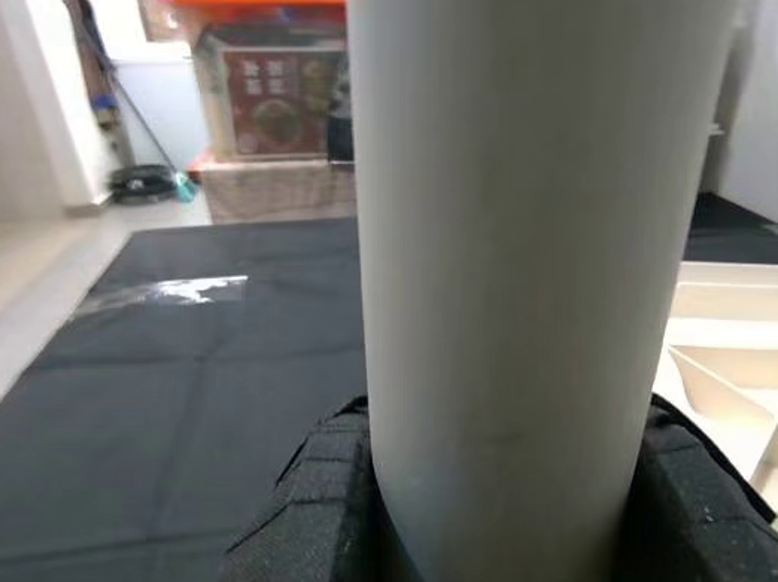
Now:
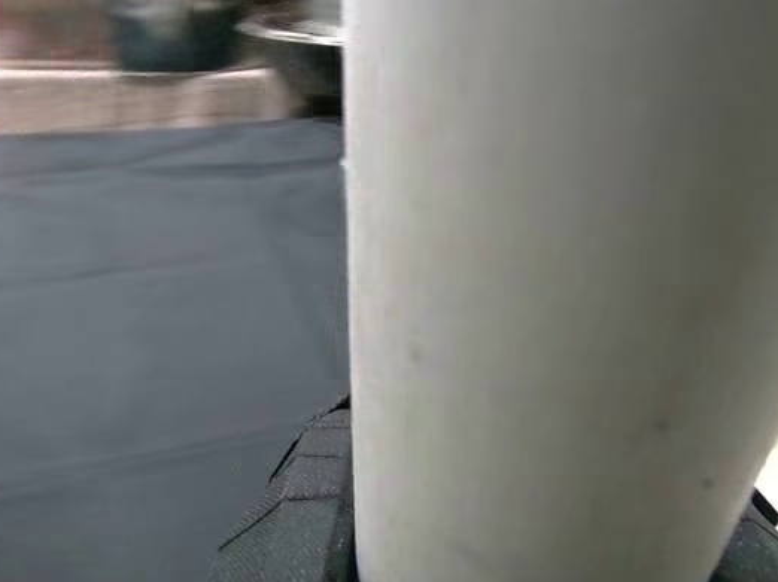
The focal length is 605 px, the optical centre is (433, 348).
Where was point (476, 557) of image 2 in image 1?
out of view
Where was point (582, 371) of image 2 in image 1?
out of view
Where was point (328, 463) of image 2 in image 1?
on the gripper
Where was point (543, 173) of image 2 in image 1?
out of view
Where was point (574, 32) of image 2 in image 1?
out of view
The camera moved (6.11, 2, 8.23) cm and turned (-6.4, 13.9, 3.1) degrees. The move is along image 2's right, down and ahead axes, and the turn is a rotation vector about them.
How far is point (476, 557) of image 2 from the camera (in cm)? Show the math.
Match in image 1: out of view, so can't triangulate
Depth by eye ≈ 5.5 cm
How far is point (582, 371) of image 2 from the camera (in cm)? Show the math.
Match in image 1: out of view, so can't triangulate
Depth by eye ≈ 5.2 cm
